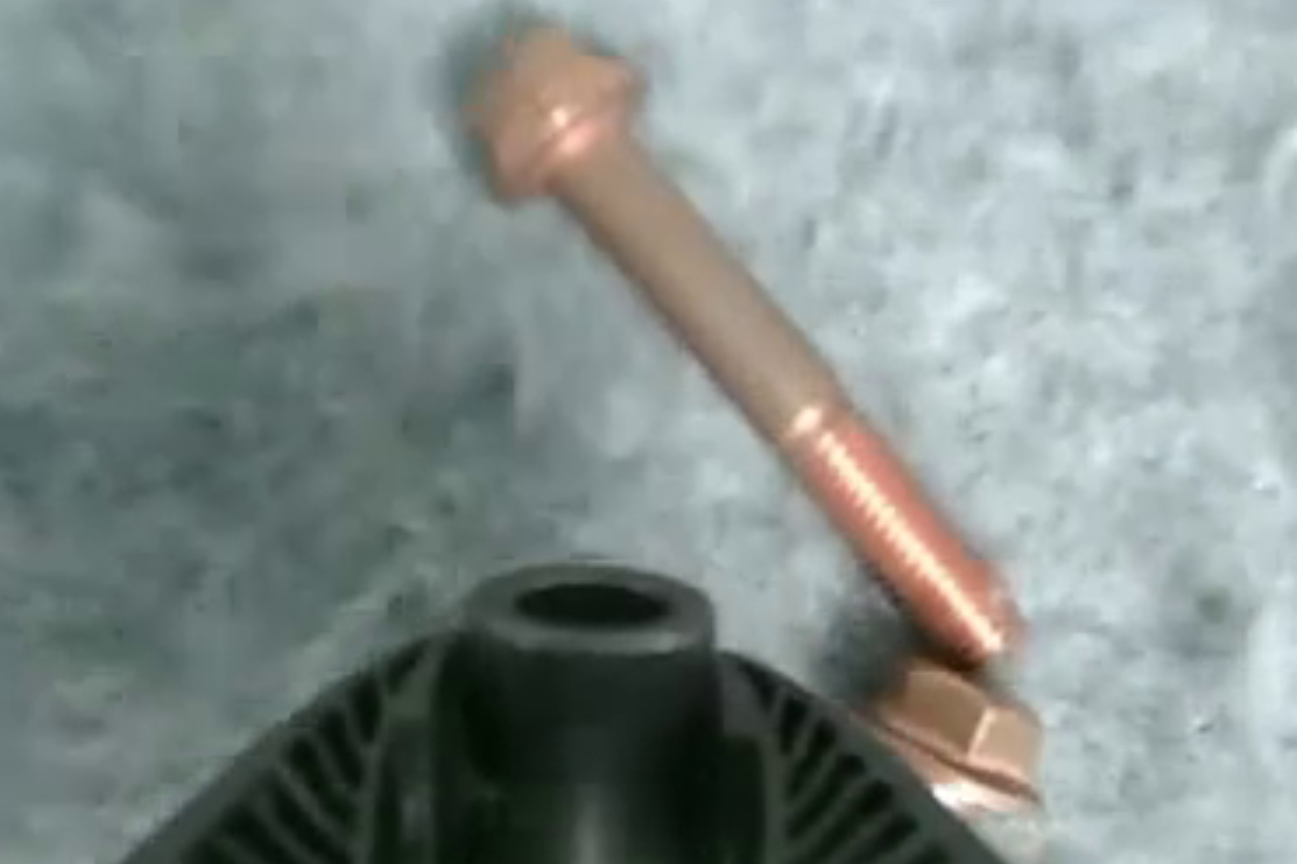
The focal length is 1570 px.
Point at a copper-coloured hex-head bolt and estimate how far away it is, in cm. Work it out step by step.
Position in the image: (550, 110)
Edge pixels: (499, 61), (1008, 591)
Size in pixels = √((1008 - 499)² + (591 - 61)²) = 735 px
True size ≈ 7.2 cm
Distance from the camera = focal length · true size / size in pixels = 1570 · 7.2 / 735 = 15.4 cm
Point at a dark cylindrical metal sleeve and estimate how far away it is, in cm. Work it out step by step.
Position in the image: (582, 680)
Edge pixels: (485, 828), (695, 826)
Size in pixels = √((695 - 485)² + (828 - 826)²) = 210 px
True size ≈ 1.6 cm
Distance from the camera = focal length · true size / size in pixels = 1570 · 1.6 / 210 = 12.0 cm
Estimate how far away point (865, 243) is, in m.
0.162
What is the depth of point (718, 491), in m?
0.160
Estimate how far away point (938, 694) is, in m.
0.145
